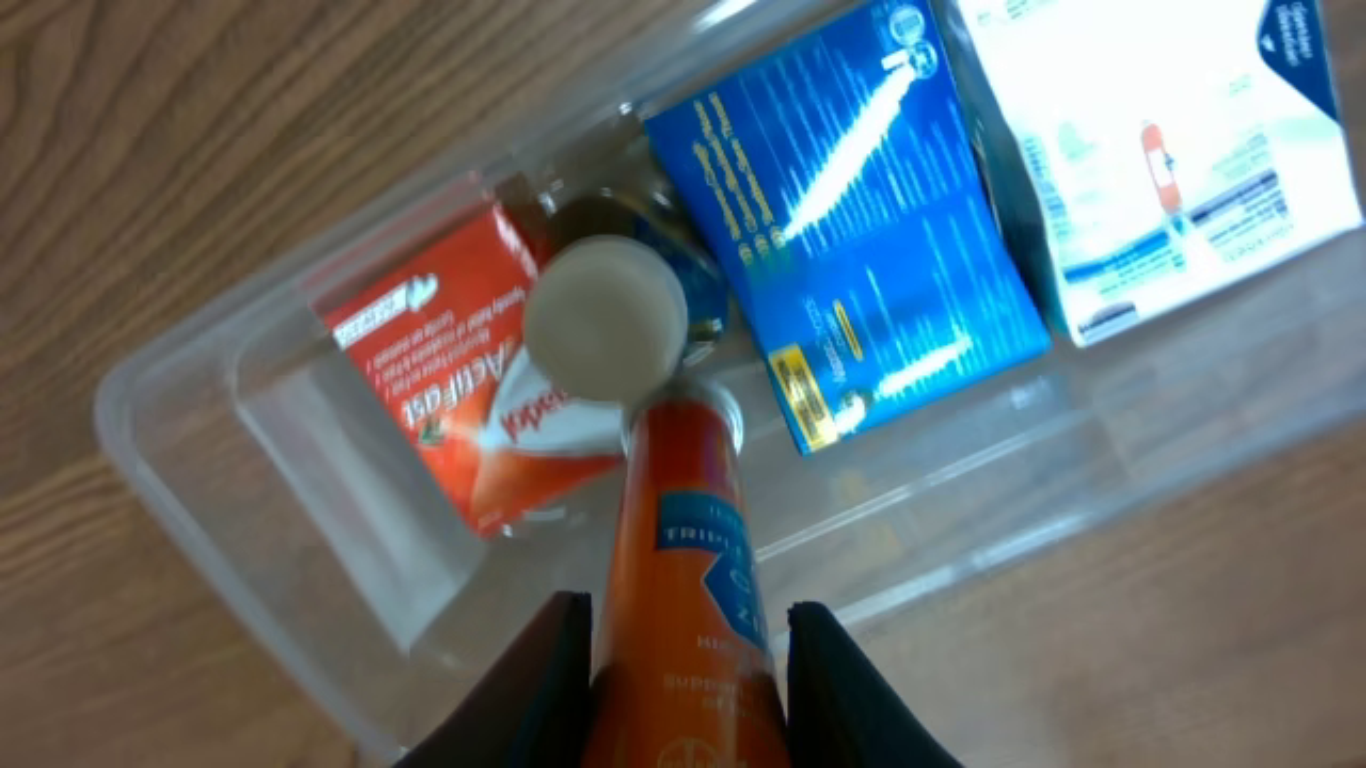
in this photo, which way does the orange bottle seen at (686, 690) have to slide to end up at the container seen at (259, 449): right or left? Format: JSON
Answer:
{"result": "left"}
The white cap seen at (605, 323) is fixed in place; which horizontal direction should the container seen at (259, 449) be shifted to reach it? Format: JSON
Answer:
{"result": "right"}
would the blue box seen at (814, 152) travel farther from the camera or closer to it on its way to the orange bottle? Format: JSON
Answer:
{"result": "closer"}
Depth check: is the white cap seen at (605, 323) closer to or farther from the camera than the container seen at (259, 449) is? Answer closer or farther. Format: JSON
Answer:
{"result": "closer"}
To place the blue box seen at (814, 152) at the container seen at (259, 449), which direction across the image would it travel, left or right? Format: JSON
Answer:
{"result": "left"}
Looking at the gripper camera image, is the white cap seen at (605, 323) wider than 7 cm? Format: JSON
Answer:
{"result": false}
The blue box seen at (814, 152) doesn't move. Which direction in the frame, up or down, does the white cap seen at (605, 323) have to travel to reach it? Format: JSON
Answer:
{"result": "up"}
